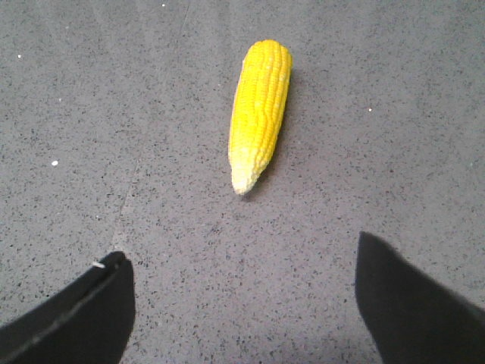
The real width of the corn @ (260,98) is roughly 4.5 cm.
